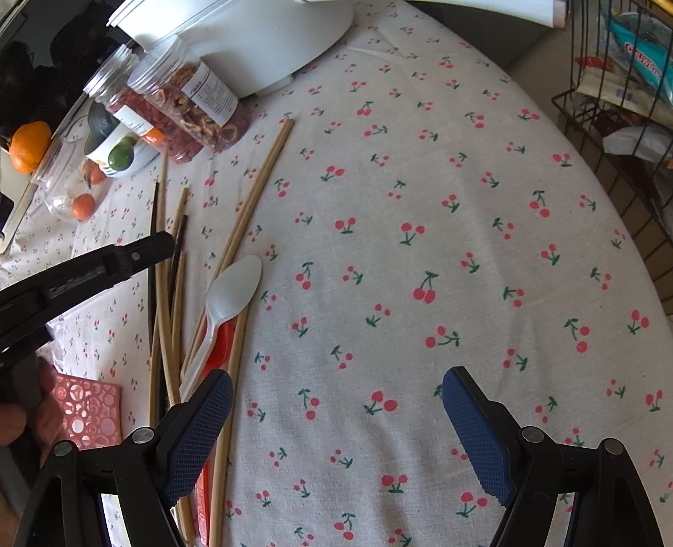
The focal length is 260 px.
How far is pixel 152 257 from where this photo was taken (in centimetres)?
16.8

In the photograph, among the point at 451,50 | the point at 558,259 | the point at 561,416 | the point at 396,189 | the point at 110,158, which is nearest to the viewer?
the point at 561,416

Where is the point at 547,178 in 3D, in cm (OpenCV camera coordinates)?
(12.7, -6.3, 15.1)

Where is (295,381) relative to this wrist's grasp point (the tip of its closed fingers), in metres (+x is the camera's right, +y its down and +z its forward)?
(-0.026, 0.021, 0.045)

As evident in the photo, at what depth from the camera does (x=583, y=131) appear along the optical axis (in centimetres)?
24.0

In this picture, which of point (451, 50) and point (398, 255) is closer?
point (398, 255)

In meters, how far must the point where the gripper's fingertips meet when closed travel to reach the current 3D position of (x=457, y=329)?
0.064

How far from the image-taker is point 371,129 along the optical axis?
210mm

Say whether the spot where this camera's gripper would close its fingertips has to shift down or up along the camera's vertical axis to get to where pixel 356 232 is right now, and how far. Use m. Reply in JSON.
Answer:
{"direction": "up", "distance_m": 0.067}

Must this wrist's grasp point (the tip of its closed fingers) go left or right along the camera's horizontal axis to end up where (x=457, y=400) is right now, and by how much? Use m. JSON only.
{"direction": "right", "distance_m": 0.041}

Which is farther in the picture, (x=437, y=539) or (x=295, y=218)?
(x=295, y=218)

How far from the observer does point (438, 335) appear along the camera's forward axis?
0.501 ft

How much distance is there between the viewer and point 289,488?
6.04 inches

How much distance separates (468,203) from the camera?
0.549ft

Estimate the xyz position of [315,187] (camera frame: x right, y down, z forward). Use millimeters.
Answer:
(-16, -67, 212)

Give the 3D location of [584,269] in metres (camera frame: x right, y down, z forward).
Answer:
(0.132, -0.007, 0.128)

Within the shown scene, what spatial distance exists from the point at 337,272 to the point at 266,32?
22.1 centimetres

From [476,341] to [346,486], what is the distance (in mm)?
104

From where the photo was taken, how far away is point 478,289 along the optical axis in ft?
0.497

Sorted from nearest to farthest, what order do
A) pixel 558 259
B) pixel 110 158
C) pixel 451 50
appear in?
pixel 558 259 < pixel 451 50 < pixel 110 158

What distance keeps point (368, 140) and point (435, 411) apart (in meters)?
0.182

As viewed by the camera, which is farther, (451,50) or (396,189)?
(451,50)

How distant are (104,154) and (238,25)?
0.222 meters

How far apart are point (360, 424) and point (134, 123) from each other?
316 mm

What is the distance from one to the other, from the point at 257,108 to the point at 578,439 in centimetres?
36.3

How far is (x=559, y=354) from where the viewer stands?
123 millimetres

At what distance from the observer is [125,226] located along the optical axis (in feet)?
0.991
